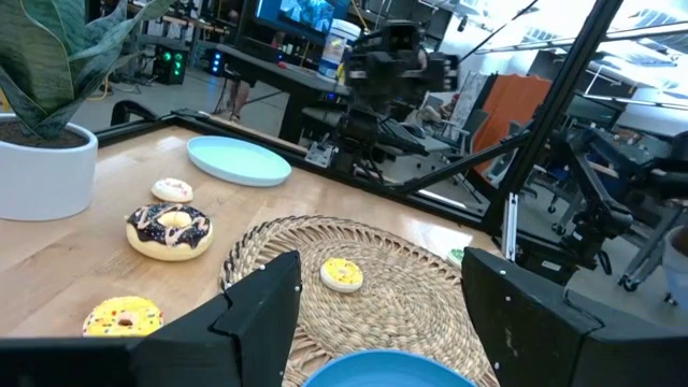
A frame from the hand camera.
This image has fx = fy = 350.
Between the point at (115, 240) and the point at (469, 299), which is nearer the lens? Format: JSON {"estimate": "point at (469, 299)"}
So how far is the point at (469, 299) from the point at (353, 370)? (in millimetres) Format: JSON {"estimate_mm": 198}
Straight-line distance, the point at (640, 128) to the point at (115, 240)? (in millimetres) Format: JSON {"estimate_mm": 5547}
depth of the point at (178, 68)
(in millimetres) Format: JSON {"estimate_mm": 3999}
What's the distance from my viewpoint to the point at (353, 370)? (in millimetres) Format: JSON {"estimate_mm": 265}
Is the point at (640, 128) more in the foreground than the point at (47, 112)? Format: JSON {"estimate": false}
